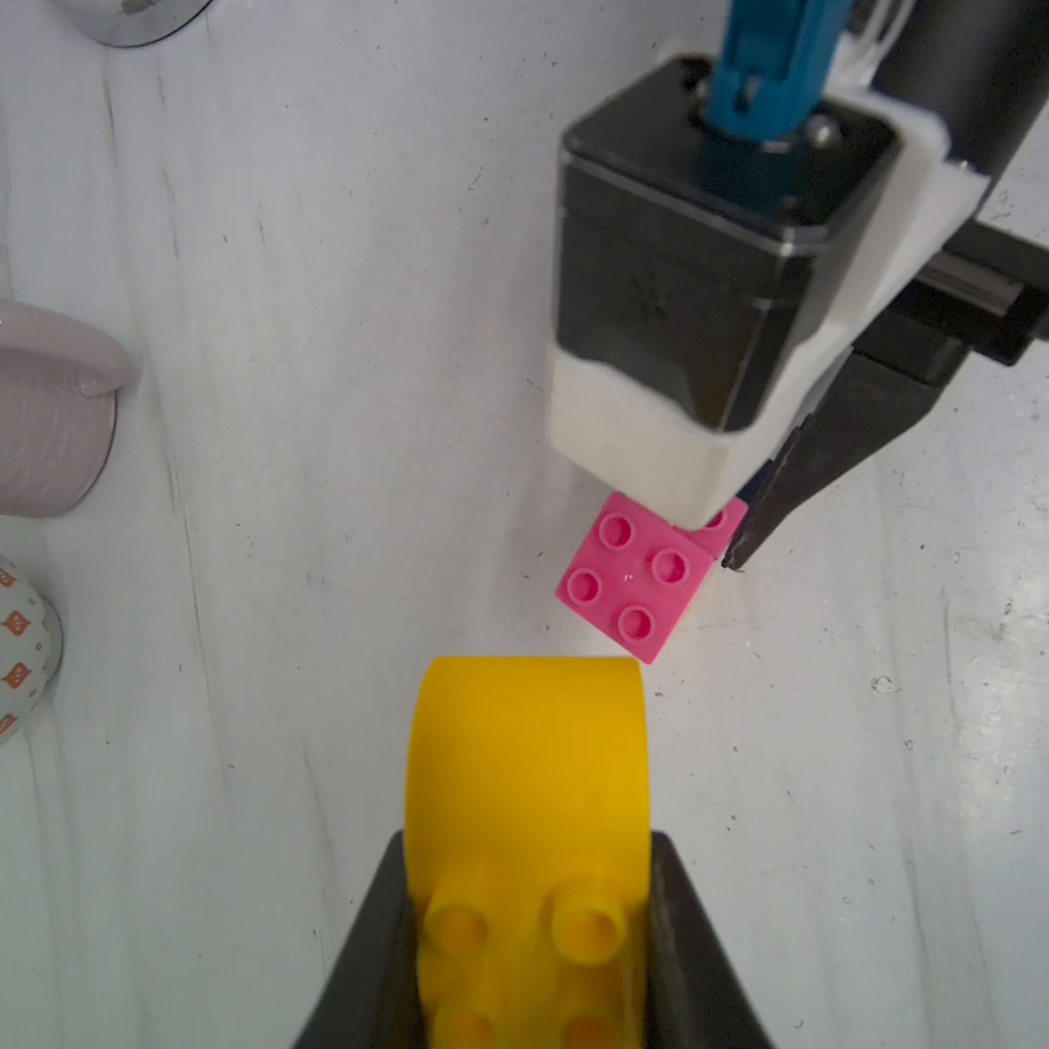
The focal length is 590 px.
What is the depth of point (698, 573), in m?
0.155
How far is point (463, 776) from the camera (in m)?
0.074
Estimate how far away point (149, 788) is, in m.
0.286
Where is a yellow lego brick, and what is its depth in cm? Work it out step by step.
Pixel: (525, 767)
Edges: (406, 853), (649, 853)
Size in the image = 649 - 406 = 243 px
Actual size ≈ 3.0 cm
Distance from the camera = focal length * actual size / size in the image = 590 * 3.0 / 243 = 7.3 cm
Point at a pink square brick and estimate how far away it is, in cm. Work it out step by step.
Pixel: (635, 573)
Edges: (596, 519), (699, 586)
Size in the image = sqrt((699 - 596)^2 + (586 - 519)^2) = 123 px
Actual size ≈ 3.2 cm
Distance from the camera = focal length * actual size / size in the image = 590 * 3.2 / 123 = 15.3 cm
